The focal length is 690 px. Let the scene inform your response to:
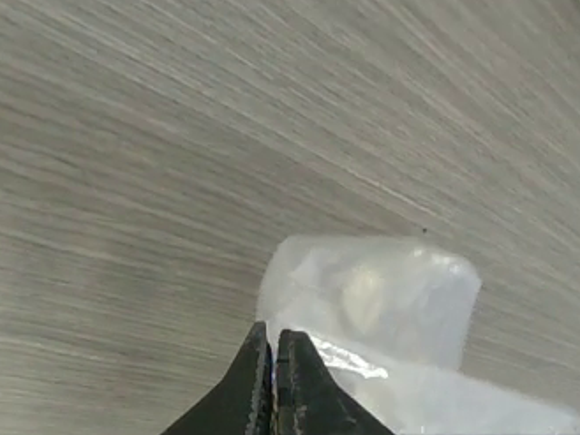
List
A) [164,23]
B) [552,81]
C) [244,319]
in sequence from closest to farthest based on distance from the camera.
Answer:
[164,23]
[244,319]
[552,81]

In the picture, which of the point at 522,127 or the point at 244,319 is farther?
the point at 522,127

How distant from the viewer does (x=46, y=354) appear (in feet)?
0.786

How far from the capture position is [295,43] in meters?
0.271

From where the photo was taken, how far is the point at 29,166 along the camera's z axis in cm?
22.0

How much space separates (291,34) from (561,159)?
219 millimetres

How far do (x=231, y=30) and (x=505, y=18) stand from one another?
0.525 feet

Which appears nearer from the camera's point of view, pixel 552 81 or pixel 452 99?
pixel 452 99

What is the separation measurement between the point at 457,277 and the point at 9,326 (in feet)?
0.760

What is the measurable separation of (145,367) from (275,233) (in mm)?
76

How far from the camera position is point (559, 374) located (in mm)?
491

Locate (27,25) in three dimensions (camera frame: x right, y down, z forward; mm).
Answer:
(-78, -57, 209)

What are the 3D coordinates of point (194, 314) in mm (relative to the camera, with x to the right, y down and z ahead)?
(-38, 39, 275)

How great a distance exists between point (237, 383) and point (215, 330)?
17.4 centimetres

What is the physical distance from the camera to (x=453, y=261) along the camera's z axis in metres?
0.369

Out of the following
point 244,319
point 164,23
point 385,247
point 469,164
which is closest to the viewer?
point 164,23

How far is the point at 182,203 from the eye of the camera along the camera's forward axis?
25.8 centimetres

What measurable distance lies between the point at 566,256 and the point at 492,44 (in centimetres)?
17.2

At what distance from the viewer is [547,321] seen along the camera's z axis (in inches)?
18.02

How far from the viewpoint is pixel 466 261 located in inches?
14.92

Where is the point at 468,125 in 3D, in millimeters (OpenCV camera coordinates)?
(89, -46, 350)

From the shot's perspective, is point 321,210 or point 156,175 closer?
point 156,175

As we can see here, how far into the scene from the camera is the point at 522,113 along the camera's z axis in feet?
1.234
